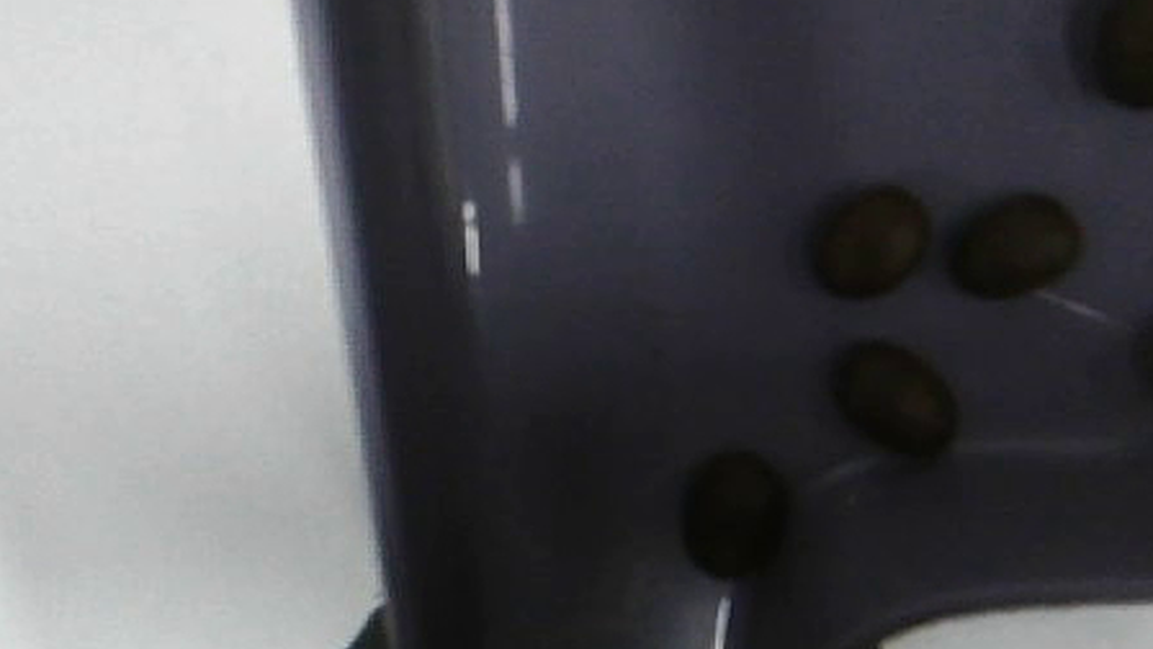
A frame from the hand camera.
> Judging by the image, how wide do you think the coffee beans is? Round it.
1 cm
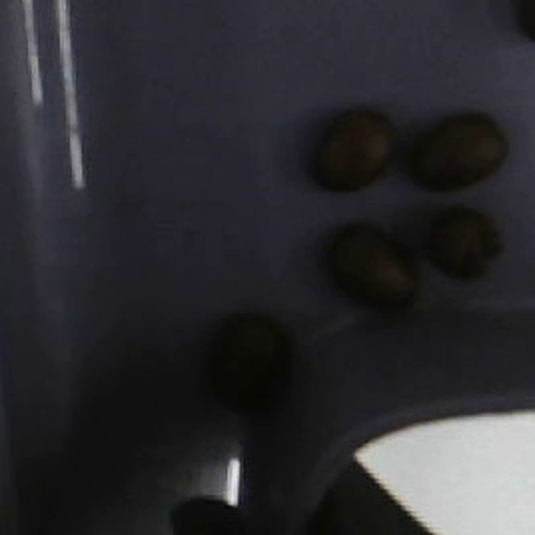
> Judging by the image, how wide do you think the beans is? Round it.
1 cm
